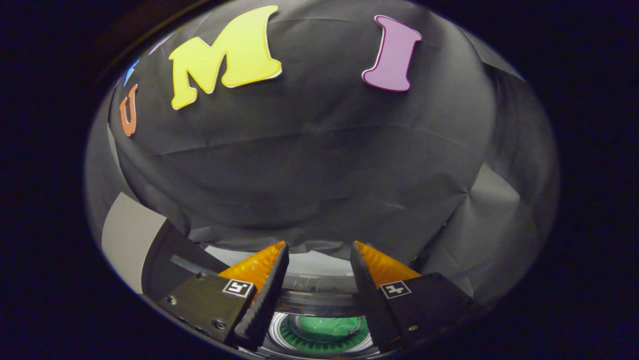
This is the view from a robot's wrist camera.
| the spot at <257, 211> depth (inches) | 26 |
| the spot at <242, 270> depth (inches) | 3 |
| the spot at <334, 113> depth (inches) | 14 |
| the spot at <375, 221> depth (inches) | 27 |
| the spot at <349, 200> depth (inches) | 24 |
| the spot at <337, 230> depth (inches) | 30 |
